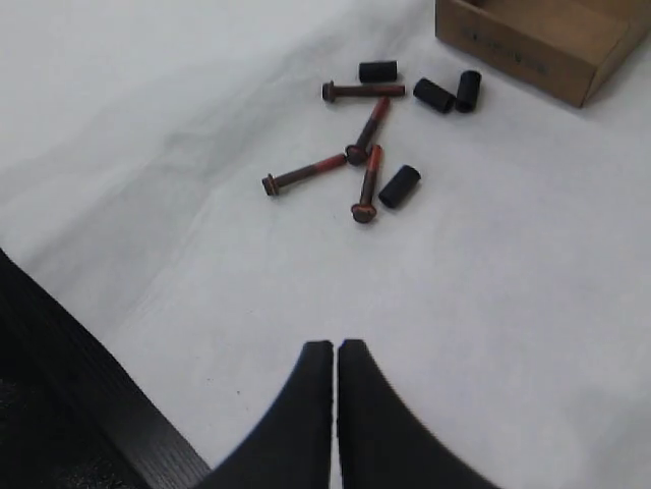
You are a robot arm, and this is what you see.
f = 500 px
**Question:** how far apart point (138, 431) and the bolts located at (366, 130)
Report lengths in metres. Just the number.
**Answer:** 0.258

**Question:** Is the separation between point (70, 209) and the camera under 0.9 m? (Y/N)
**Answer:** Y

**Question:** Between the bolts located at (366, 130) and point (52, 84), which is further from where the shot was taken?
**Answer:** point (52, 84)

